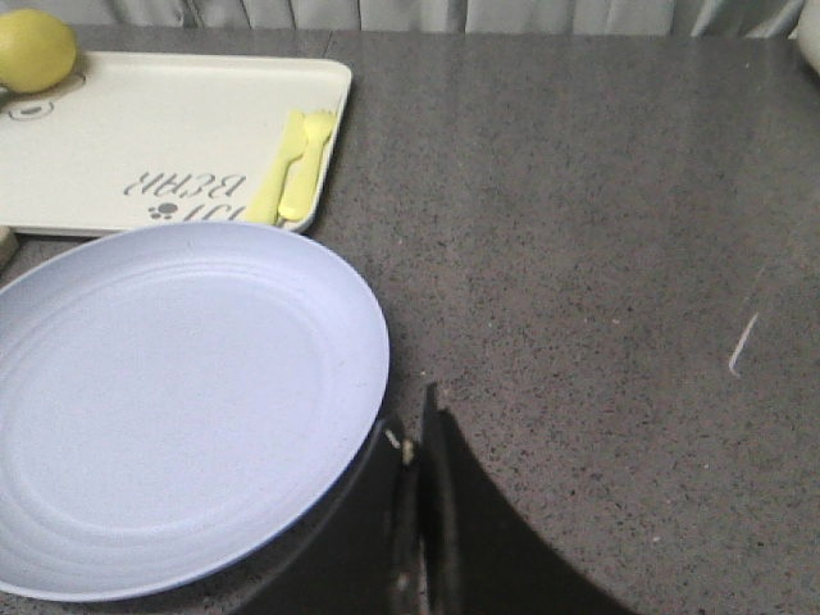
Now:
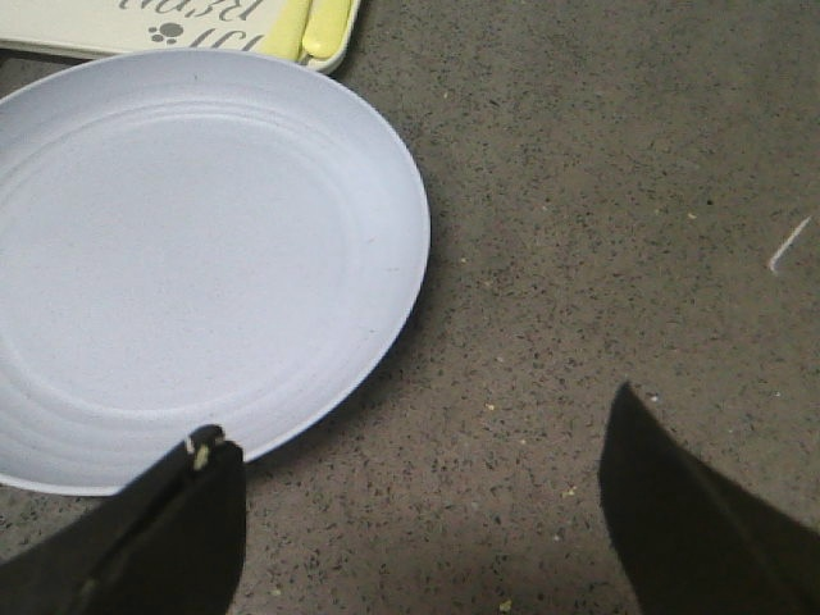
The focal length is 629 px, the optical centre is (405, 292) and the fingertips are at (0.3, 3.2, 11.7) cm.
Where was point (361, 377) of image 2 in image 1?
[332, 480]
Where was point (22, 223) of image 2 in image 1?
[37, 375]
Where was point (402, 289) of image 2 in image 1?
[369, 401]
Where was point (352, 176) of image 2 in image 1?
[324, 312]
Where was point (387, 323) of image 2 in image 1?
[357, 431]
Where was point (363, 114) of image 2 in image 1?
[331, 262]
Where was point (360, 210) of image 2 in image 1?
[332, 340]
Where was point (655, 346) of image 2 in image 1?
[595, 433]
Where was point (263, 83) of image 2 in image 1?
[246, 245]
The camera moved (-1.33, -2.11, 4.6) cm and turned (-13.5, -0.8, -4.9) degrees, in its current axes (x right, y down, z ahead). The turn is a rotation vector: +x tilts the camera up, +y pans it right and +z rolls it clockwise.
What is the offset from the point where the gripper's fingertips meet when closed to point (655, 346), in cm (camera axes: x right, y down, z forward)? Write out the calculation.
Same point in image 1: (595, 433)
Lens distortion: small
Without the rotation = (595, 433) rotated by (13.5, 0.8, 4.9) degrees = (593, 299)
Disparity in x = 593 - 655 = -62 px
Pixels from centre = 593 - 405 = 188 px
Depth = (focal length * move right - pixels from centre * move ahead) / disparity = (629 * (-1.33) - 188 * 4.6) / (-62) = (-836.57 - 864.8) / (-62) = -1701.37 / (-62) = 27.4 cm
Right of the camera = (x - centre x) * depth / focal length = (655 - 405) * 27.4 / 629 = 10.9 cm
Down from the camera = (y - centre y) * depth / focal length = (346 - 292) * 27.4 / 629 = 2.4 cm
From the fingertips = (right, down, depth) - fingertips = (10.9, 2.4, 27.4) - (0.3, 3.2, 11.7) = (10.6, -0.8, 15.7) cm
If I closed now, would that point be between the fingertips? no
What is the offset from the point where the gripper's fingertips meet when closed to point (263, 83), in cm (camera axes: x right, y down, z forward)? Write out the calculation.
Same point in image 1: (246, 245)
Lens distortion: small
Without the rotation = (246, 245) rotated by (13.5, 0.8, 4.9) degrees = (259, 77)
Disparity in y = 77 - 83 = -6 px, too small to triangulate
Depth by eye: about 32.4 cm
Right of the camera = (x - centre x) * depth / focal length = (263 - 405) * 32.4 / 629 = -7.3 cm
Down from the camera = (y - centre y) * depth / focal length = (83 - 292) * 32.4 / 629 = -10.8 cm
From the fingertips = (right, down, depth) - fingertips = (-7.3, -10.8, 32.4) - (0.3, 3.2, 11.7) = (-7.6, -14.0, 20.7) cm
If I closed now, would that point be between the fingertips? no
